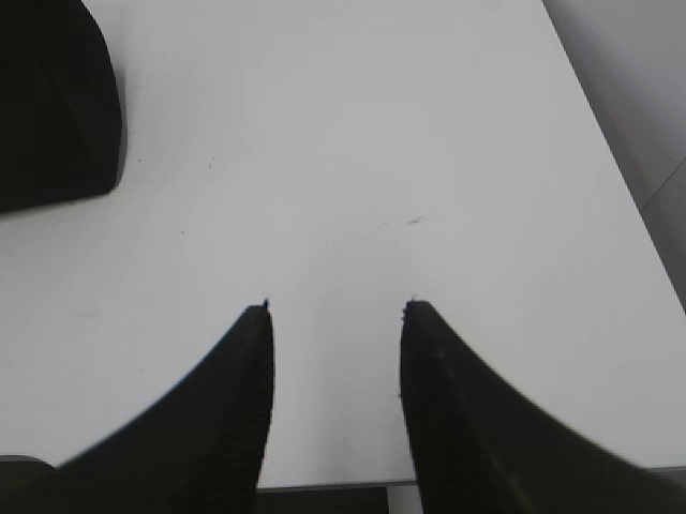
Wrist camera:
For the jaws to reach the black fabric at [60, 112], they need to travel 7 in to the left, 0 in up and 10 in forward.
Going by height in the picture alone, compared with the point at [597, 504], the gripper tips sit higher.
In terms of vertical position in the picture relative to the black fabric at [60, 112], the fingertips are further down.
